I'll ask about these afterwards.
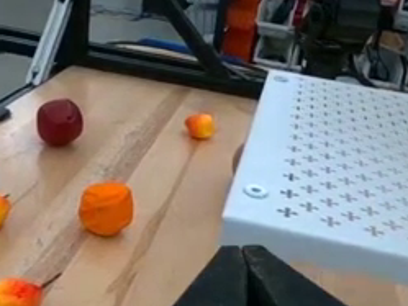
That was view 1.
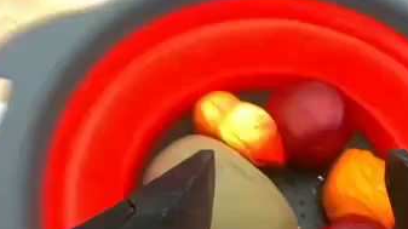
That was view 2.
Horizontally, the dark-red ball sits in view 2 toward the right.
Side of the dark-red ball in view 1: left.
